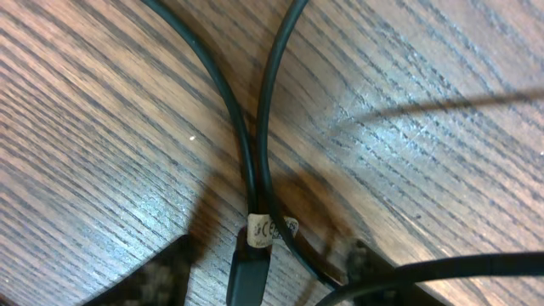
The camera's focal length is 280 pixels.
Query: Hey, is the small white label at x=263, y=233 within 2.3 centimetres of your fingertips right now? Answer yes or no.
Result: yes
